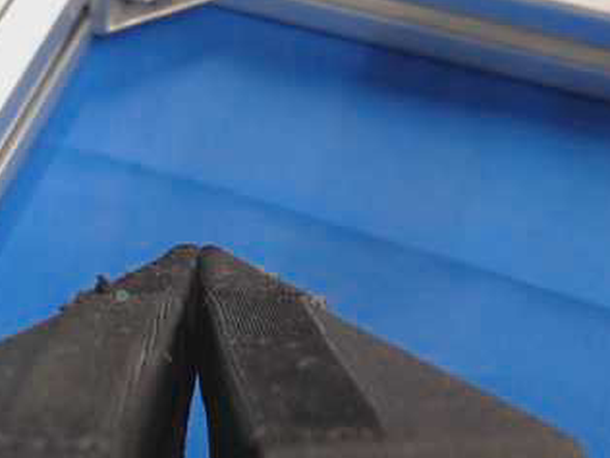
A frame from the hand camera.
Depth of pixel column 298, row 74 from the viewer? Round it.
0.34 m

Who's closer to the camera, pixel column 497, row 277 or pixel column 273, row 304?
pixel column 273, row 304

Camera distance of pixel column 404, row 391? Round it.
0.09 m

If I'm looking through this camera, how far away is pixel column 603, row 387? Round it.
0.28 m

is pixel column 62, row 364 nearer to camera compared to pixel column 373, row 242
yes

